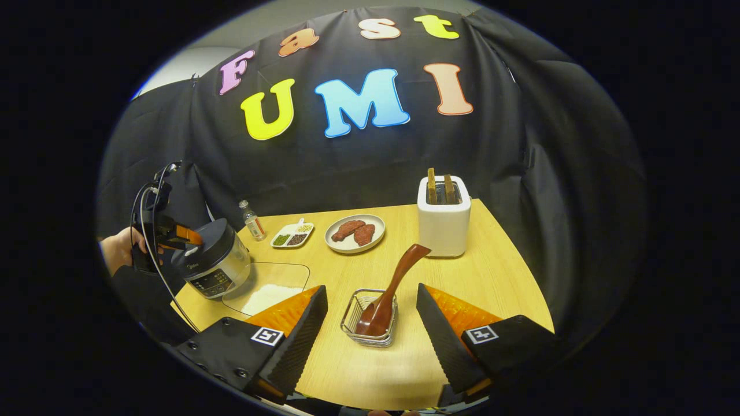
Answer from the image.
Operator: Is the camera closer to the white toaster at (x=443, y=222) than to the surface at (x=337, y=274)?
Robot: Yes
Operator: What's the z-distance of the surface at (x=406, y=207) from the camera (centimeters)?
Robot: 71.5
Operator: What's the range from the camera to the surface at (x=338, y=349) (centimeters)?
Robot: 24.2
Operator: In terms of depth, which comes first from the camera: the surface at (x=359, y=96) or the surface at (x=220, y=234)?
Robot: surface at (x=220, y=234)
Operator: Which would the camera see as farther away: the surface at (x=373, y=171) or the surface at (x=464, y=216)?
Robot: surface at (x=373, y=171)
